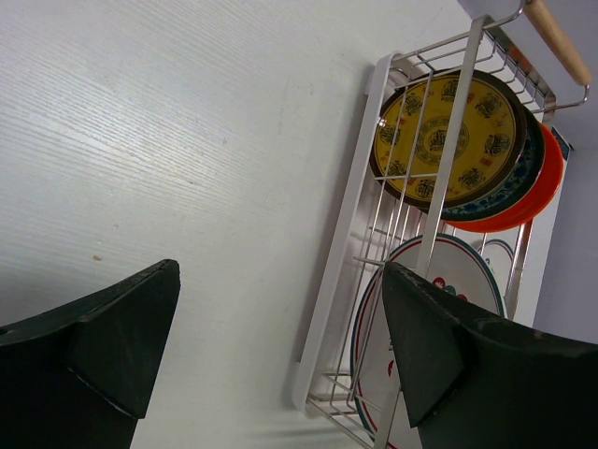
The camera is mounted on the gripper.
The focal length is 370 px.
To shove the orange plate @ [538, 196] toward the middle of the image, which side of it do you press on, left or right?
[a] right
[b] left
a
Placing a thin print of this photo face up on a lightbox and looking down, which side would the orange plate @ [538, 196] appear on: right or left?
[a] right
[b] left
a
